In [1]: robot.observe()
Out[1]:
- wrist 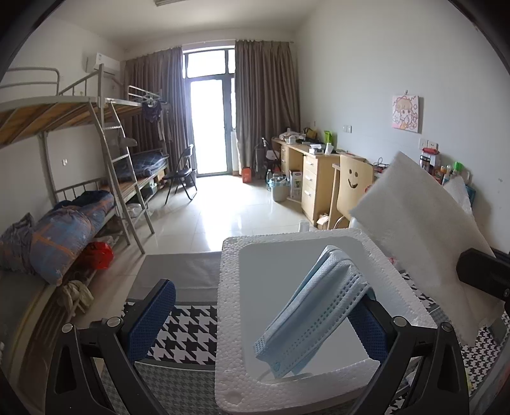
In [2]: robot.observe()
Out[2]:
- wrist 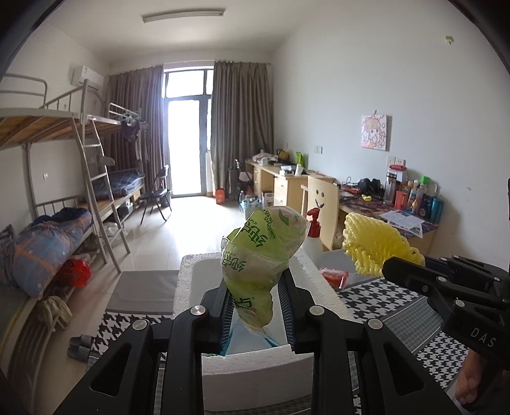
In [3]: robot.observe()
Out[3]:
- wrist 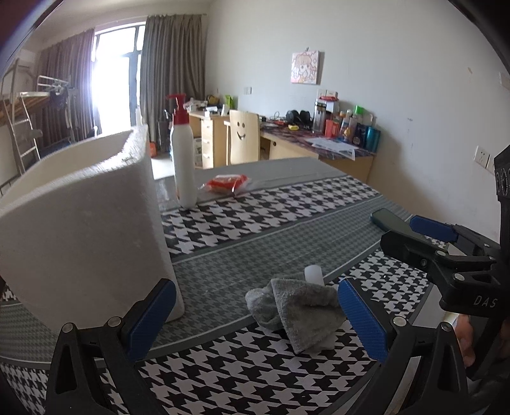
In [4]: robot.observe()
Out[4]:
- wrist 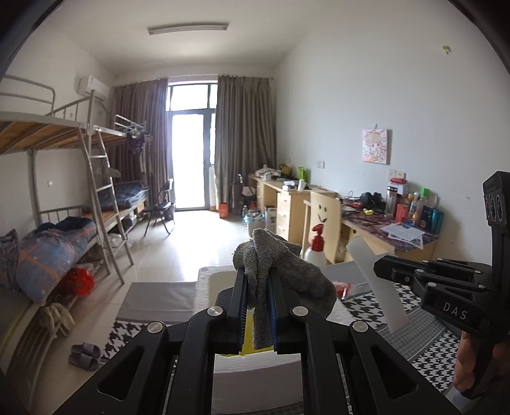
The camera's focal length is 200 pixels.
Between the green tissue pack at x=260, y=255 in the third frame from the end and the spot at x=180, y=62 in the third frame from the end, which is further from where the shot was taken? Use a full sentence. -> Between the green tissue pack at x=260, y=255 in the third frame from the end and the spot at x=180, y=62 in the third frame from the end, the one that lies farther from the camera is the spot at x=180, y=62 in the third frame from the end.
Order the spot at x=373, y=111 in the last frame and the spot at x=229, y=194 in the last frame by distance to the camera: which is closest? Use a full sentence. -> Between the spot at x=229, y=194 in the last frame and the spot at x=373, y=111 in the last frame, the nearer to the camera turns out to be the spot at x=373, y=111 in the last frame.
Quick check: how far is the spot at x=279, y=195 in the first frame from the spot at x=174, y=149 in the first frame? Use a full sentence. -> Measured in 3D, the distance from the spot at x=279, y=195 in the first frame to the spot at x=174, y=149 in the first frame is 2.127 m.
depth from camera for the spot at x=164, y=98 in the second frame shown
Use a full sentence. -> The z-distance from the camera to the spot at x=164, y=98 in the second frame shown is 2.892 m.
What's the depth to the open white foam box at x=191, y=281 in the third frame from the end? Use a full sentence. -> The camera's distance to the open white foam box at x=191, y=281 in the third frame from the end comes out to 0.213 m.
